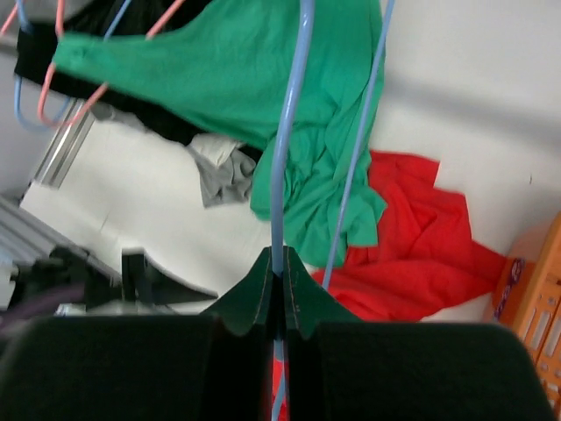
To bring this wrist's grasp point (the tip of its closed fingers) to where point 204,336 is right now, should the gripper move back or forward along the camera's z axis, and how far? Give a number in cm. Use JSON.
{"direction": "back", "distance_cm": 11.5}

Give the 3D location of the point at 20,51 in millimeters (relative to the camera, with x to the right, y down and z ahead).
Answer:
(-208, -130, 271)

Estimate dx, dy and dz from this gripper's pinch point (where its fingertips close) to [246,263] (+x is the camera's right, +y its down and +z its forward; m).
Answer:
(-0.054, 0.060, 0.396)

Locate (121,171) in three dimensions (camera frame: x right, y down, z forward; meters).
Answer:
(-0.302, -0.082, 0.642)

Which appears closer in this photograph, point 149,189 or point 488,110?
point 488,110

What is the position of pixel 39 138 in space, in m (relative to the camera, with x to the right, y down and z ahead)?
(-0.520, -0.165, 0.725)

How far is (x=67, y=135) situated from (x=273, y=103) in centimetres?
45.0

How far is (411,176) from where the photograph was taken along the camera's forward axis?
1.616ft

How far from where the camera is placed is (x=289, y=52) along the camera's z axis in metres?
0.43

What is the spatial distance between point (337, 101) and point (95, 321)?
1.562ft

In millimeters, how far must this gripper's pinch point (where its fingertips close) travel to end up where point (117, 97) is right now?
291

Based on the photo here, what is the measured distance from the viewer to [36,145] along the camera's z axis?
72.7 cm

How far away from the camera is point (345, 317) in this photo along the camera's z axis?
75mm

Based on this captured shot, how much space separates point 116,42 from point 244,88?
0.15 m

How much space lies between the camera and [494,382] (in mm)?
30

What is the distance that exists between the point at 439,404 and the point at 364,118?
17.20 inches

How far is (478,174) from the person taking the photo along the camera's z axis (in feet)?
1.59

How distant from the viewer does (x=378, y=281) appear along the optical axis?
453 mm

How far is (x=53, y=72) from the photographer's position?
0.937 feet

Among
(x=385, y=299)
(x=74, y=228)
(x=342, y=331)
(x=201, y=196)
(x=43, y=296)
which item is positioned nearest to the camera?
(x=342, y=331)

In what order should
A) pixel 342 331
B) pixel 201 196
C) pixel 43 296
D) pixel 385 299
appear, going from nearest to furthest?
pixel 342 331
pixel 385 299
pixel 43 296
pixel 201 196

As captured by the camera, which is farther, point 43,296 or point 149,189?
point 149,189

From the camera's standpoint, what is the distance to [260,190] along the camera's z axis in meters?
0.50

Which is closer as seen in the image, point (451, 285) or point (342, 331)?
point (342, 331)

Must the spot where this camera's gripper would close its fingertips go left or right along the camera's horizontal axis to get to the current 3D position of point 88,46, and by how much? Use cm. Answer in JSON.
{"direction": "left", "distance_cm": 15.5}

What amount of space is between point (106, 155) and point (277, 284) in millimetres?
657

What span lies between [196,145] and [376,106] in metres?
0.28
